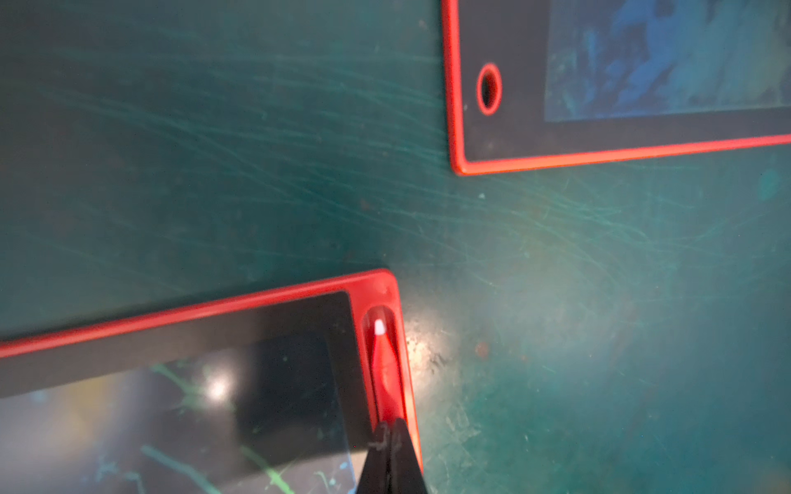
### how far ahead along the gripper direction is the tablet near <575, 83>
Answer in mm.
36 mm.

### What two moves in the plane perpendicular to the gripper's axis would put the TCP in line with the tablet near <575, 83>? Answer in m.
Right: 0.056 m; up: 0.096 m.

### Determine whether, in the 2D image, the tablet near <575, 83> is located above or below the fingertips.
Above.

